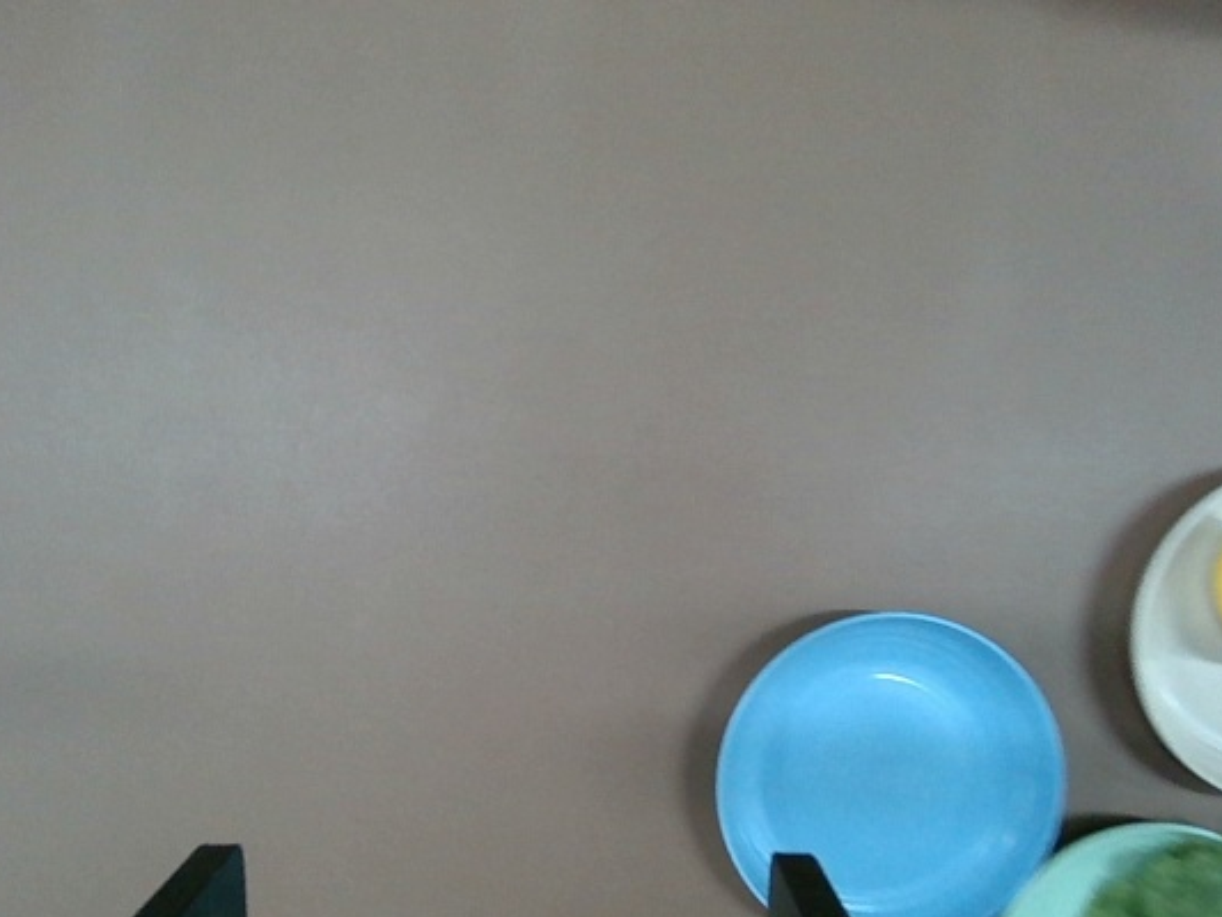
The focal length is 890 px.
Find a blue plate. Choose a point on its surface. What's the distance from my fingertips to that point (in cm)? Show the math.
Where the fingertips would meet: at (508, 896), depth: about 16.4 cm
Blue plate: at (890, 750), depth: about 51.8 cm
Ahead = object depth - fingertip depth = 51.8 - 16.4 = 35.4 cm
Right of the fingertips: about 20.1 cm
Down from the fingertips: about 4.9 cm
Straight-line distance = sqrt(ahead^2 + right^2 + down^2) = sqrt(35.4^2 + 20.1^2 + 4.9^2) = 41.0 cm
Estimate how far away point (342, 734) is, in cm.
52.2
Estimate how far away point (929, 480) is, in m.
0.517
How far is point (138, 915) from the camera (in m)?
0.123
